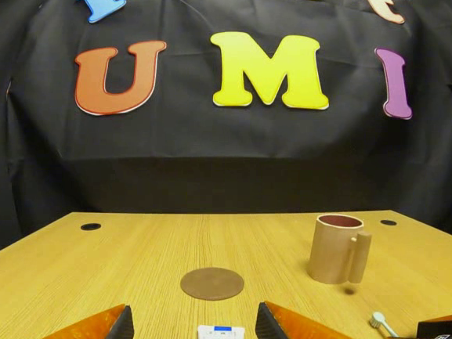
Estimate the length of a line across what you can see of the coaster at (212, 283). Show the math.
Physical size ≈ 8.8 cm
Opposite edges: (179, 283), (244, 283)
Size in the image = 244 - 179 = 65 px
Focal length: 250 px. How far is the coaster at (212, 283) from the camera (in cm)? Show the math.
Distance = focal length * physical size / size in the image = 250 * 8.8 / 65 = 33.8 cm
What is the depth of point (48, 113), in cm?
59.7
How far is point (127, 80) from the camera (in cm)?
60.3
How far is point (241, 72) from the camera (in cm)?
59.8
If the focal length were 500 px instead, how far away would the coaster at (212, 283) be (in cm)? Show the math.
Distance = focal length * physical size / size in the image = 500 * 8.8 / 65 = 67.7 cm
